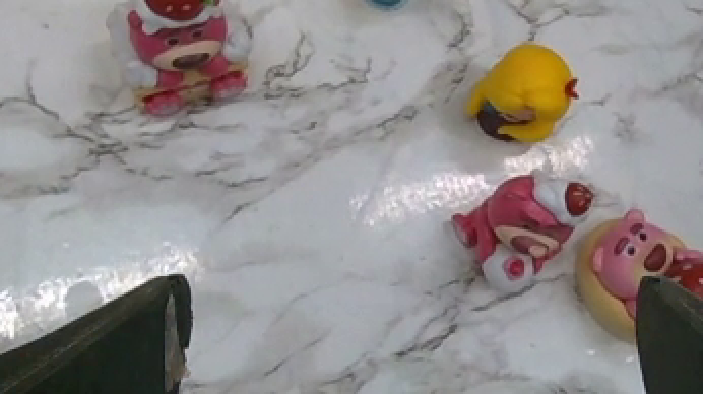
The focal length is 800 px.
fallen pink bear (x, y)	column 521, row 226
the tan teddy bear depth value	tan teddy bear not visible
